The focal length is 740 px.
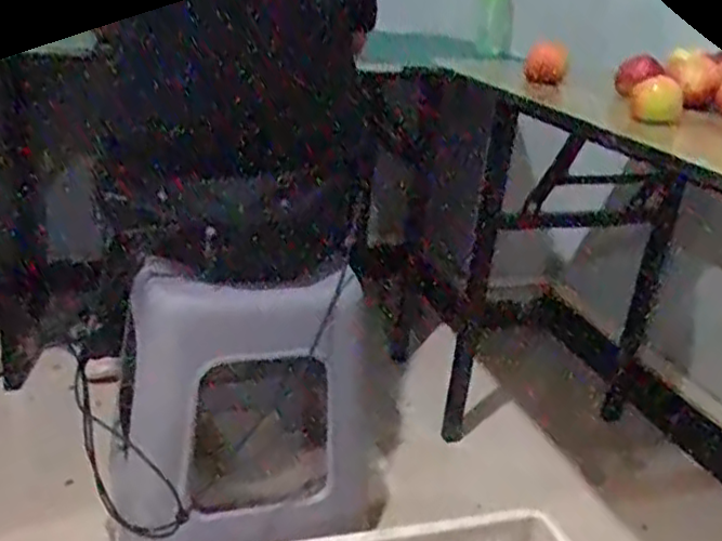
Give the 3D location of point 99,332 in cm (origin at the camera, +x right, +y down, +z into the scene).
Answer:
(-48.1, 11.4, 135.1)

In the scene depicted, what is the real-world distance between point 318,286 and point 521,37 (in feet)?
3.109

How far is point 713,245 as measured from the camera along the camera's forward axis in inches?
55.62

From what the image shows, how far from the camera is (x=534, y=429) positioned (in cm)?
149.8

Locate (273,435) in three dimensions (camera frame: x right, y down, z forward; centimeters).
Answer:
(-12.4, 23.3, 103.8)

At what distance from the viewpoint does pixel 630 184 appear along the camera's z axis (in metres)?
1.378

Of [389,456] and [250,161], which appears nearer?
[250,161]

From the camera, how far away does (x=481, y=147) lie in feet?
4.334

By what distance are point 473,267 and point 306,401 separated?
0.560 m

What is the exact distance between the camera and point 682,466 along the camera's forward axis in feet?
4.582

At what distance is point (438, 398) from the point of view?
1.477m

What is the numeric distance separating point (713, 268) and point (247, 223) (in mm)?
989

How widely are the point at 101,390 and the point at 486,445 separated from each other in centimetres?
75.9

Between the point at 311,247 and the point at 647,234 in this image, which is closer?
the point at 311,247

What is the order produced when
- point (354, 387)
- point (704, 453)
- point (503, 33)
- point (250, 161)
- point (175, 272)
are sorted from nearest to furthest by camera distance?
point (250, 161) → point (175, 272) → point (354, 387) → point (704, 453) → point (503, 33)

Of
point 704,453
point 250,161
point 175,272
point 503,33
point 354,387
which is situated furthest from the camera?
point 503,33

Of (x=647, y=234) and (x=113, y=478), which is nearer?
(x=113, y=478)

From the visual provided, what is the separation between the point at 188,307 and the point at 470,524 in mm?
443

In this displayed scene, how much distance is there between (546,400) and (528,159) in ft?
1.636

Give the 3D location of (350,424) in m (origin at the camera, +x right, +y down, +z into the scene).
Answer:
(-0.016, 0.225, 1.071)

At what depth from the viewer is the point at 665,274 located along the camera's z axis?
1454 mm

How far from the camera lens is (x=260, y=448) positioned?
1037mm

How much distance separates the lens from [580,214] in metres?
1.420
